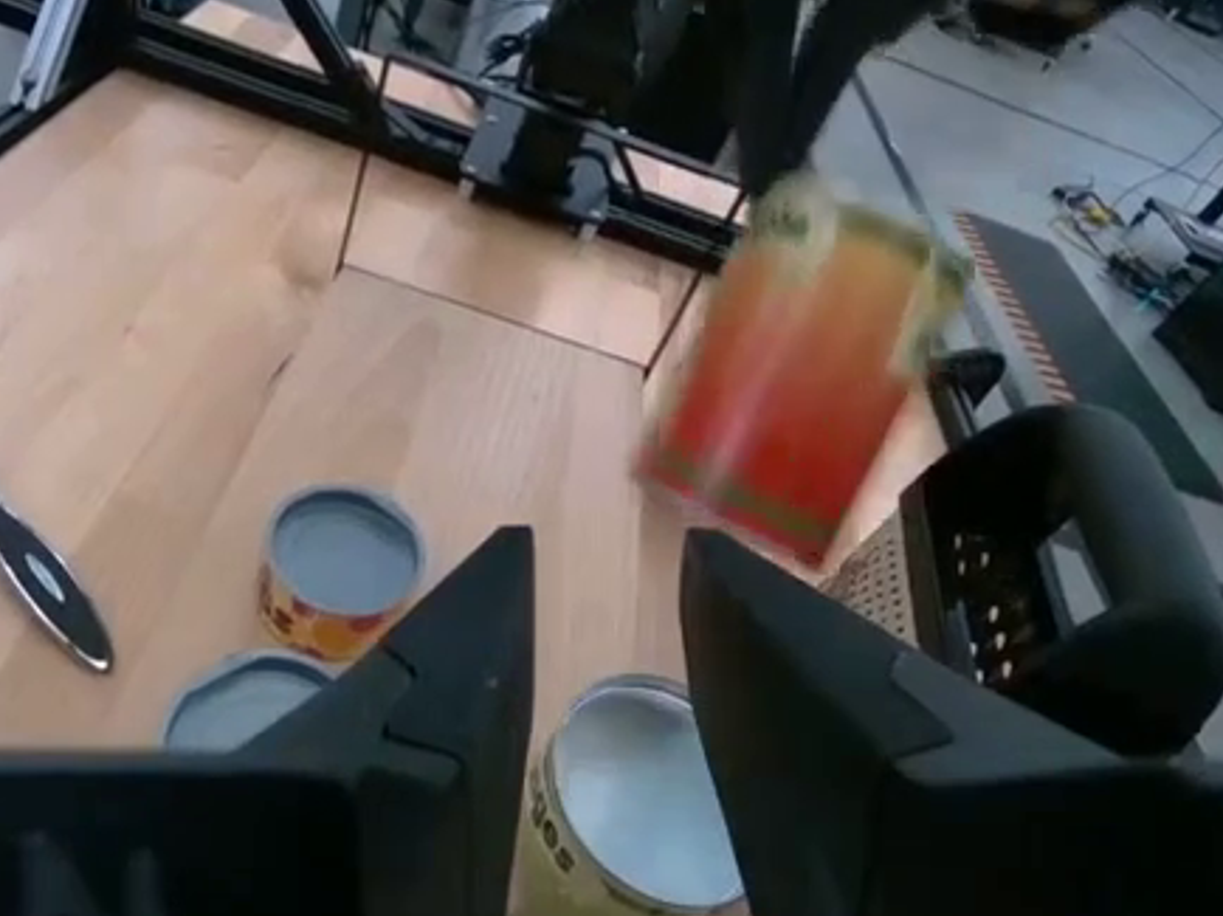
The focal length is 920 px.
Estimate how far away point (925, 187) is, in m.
3.691
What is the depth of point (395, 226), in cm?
69.0
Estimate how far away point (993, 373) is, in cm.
76.1
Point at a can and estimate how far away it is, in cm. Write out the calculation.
Pixel: (841, 286)
Endpoints: (707, 316), (894, 414)
Apparent span = sqrt((894 - 707)^2 + (414 - 316)^2) = 211 px
Actual span ≈ 5.8 cm
Distance = focal length * actual span / apparent span = 920 * 5.8 / 211 = 25.3 cm
